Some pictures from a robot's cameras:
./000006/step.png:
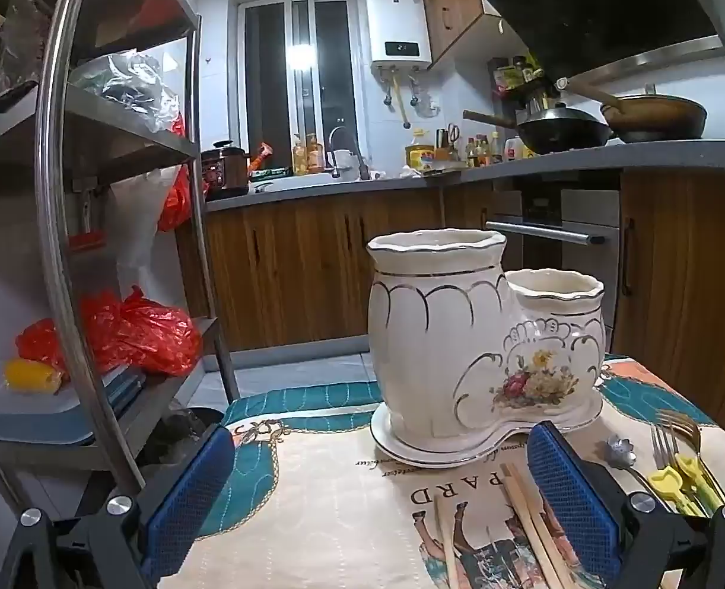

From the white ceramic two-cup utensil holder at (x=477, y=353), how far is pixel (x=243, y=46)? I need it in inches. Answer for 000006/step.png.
About 99.1 inches.
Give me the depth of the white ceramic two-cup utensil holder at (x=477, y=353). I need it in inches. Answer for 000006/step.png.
About 7.5 inches.
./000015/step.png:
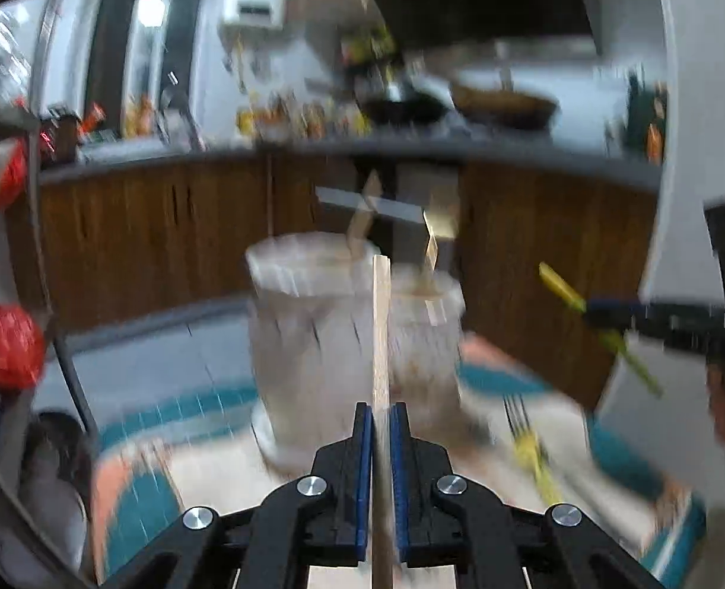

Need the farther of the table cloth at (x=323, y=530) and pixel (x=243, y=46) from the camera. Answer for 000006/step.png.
Pixel (x=243, y=46).
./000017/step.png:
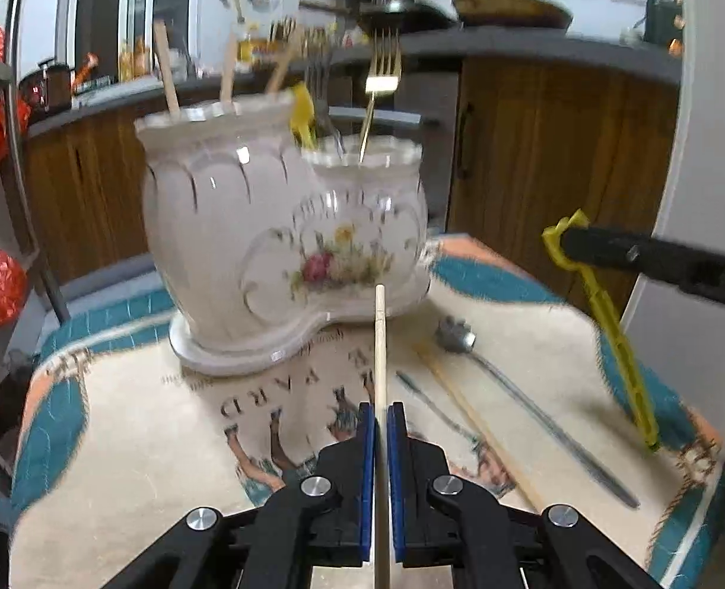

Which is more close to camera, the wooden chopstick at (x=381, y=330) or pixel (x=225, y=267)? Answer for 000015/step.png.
The wooden chopstick at (x=381, y=330).
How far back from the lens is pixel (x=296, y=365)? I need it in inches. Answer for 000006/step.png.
About 64.7 inches.
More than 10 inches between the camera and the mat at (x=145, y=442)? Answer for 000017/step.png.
No.
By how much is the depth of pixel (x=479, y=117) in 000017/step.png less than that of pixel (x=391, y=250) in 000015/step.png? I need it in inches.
14.5 inches.
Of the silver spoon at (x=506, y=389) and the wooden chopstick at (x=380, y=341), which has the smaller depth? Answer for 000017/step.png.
The wooden chopstick.
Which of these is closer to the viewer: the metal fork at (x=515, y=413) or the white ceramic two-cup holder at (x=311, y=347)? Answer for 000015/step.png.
The white ceramic two-cup holder.
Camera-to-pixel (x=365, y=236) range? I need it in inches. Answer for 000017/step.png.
About 8.0 inches.
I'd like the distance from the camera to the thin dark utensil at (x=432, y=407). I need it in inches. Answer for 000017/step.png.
About 7.6 inches.
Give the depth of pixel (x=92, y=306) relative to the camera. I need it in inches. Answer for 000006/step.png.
About 19.9 inches.
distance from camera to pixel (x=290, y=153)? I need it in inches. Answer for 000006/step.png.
About 82.4 inches.
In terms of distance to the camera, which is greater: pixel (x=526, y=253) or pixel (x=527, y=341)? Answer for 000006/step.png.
Pixel (x=526, y=253).
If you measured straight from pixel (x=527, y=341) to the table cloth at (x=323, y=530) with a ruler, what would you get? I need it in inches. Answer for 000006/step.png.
About 6.6 inches.
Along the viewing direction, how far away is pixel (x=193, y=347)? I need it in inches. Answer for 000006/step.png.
About 24.4 inches.
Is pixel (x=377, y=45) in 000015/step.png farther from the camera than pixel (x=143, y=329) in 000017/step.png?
Yes.
